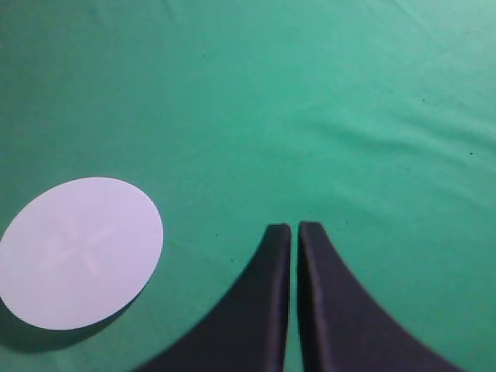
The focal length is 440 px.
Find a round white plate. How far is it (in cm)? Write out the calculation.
Location: (81, 249)
Opposite edges: (81, 179), (81, 326)
Size in pixels = 326 - 179 = 147 px
Actual size ~ 11.6 cm
Distance = focal length * actual size / size in pixels = 440 * 11.6 / 147 = 34.7 cm
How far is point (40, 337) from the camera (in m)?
0.308
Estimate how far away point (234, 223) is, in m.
0.345
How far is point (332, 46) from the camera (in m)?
0.443
